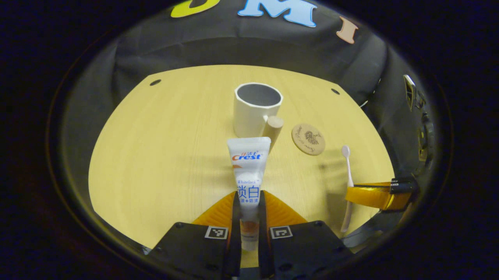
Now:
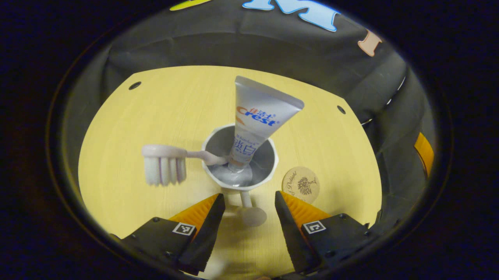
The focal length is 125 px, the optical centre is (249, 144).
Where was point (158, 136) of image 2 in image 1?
[190, 108]
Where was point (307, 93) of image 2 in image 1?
[304, 81]
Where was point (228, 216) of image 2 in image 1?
hidden
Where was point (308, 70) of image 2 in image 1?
[301, 62]
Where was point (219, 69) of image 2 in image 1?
[229, 66]
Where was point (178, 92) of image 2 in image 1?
[200, 82]
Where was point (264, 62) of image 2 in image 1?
[264, 59]
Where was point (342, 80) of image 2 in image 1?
[331, 67]
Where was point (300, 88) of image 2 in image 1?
[297, 77]
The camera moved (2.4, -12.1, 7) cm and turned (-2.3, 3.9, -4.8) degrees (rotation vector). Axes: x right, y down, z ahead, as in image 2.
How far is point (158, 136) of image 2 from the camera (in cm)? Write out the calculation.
Same point in image 1: (190, 108)
Lens distortion: too large to triangulate
Depth ≈ 22.0 cm
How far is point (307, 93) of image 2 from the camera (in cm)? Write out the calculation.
Same point in image 1: (304, 81)
Lens distortion: too large to triangulate
Depth ≈ 44.6 cm
